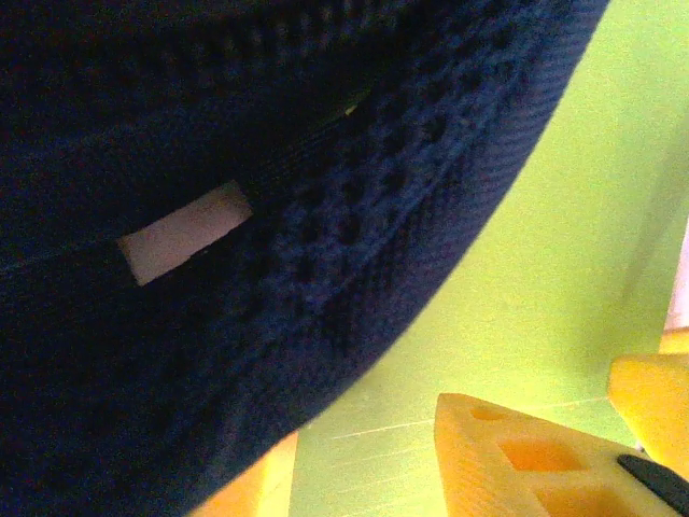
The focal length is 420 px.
Q1. Am I supposed to move up or down in my camera frame to point at the whitish tag at (x=184, y=229)?
A1. up

Q2. Is the target, the whitish tag at (x=184, y=229), left or right of where the fingers are?
A2. left

